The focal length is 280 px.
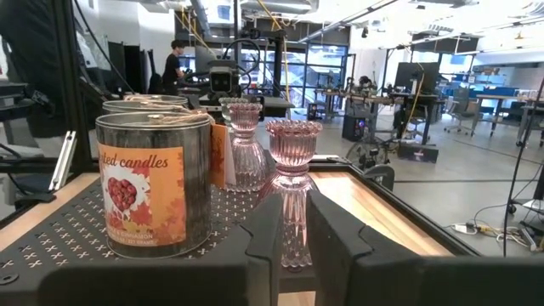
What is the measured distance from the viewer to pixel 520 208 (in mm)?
2579

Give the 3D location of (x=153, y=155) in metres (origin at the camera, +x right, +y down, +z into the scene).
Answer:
(-0.075, 0.000, 0.177)

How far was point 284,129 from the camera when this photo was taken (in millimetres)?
182

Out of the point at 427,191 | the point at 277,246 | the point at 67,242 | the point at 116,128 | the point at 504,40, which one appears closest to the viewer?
the point at 277,246

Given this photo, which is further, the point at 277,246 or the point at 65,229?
the point at 65,229

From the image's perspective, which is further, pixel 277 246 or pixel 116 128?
pixel 116 128

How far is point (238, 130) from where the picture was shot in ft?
1.038

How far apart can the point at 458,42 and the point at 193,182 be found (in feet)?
21.959

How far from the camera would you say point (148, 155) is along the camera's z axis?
0.577 ft

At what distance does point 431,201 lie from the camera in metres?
2.748

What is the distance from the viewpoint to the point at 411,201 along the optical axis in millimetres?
2708

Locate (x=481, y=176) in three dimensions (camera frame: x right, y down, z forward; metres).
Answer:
(2.727, 0.277, 3.524)

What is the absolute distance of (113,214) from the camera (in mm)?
188

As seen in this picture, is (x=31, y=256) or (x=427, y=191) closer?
(x=31, y=256)

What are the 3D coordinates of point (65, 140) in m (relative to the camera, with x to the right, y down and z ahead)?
(-0.491, -0.034, 0.658)

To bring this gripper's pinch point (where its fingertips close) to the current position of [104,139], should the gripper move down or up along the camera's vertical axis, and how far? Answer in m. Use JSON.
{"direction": "up", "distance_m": 0.028}

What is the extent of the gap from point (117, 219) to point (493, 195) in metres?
3.735

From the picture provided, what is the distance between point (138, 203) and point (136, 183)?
0.047 feet

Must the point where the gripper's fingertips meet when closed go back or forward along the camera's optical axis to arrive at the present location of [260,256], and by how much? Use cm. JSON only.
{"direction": "back", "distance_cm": 4.9}

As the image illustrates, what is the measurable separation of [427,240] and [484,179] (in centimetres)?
380.5

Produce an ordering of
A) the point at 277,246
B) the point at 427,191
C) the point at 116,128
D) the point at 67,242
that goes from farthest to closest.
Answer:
the point at 427,191
the point at 67,242
the point at 116,128
the point at 277,246

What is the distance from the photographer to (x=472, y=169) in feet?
12.412

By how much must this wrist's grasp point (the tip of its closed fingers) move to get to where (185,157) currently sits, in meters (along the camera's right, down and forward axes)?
(-0.068, -0.017, 0.080)

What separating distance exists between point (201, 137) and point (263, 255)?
5.96 inches

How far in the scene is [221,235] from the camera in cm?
22.7

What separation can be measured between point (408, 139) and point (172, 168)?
495.6 cm

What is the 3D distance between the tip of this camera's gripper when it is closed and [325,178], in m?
0.664
